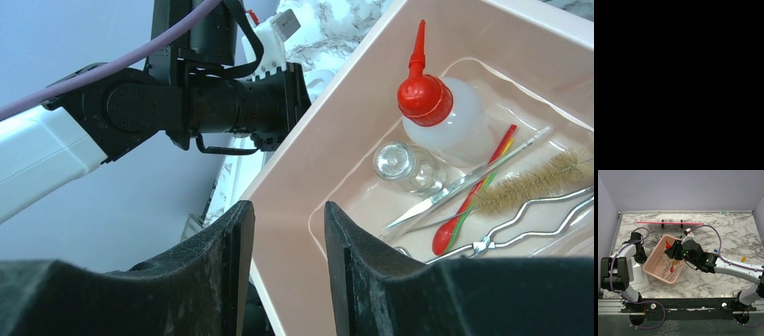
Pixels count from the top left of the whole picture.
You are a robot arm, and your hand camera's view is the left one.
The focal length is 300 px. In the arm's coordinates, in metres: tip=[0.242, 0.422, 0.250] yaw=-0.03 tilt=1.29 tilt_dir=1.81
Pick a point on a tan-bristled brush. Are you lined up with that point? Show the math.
Tan-bristled brush: at (533, 185)
Going straight down, the gripper lands at: (443, 238)
Gap right in the image: about 0.085 m
Gap up in the image: about 0.042 m
Image right, in the arm's axes = (cos(yaw), sin(yaw)) = (cos(-0.03), sin(-0.03)) = (1.000, -0.030)
Image up, in the arm's axes = (-sin(yaw), cos(yaw)) = (0.030, 1.000)
Move = gap right * image right + gap up * image up = 0.085 * (1.000, -0.030) + 0.042 * (0.030, 1.000) = (0.086, 0.039) m
New position = tip + move = (0.242, 0.422) + (0.086, 0.039) = (0.328, 0.461) m
Length of the move = sqrt(0.086^2 + 0.039^2) = 0.094 m
Lined up (within 0.02 m)? 0.094 >= 0.02, so no
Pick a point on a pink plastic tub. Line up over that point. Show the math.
Pink plastic tub: at (329, 150)
Going straight down, the gripper lands at: (443, 238)
Gap right in the image: about -0.066 m
Gap up in the image: about 0.085 m
Image right, in the arm's axes = (cos(yaw), sin(yaw)) = (cos(-0.03), sin(-0.03)) = (1.000, -0.030)
Image up, in the arm's axes = (-sin(yaw), cos(yaw)) = (0.030, 1.000)
Move = gap right * image right + gap up * image up = -0.066 * (1.000, -0.030) + 0.085 * (0.030, 1.000) = (-0.063, 0.087) m
New position = tip + move = (0.242, 0.422) + (-0.063, 0.087) = (0.179, 0.509) m
Length of the move = sqrt((-0.063)^2 + 0.087^2) = 0.107 m
Lined up to begin with (within 0.02 m)? 0.107 >= 0.02, so no
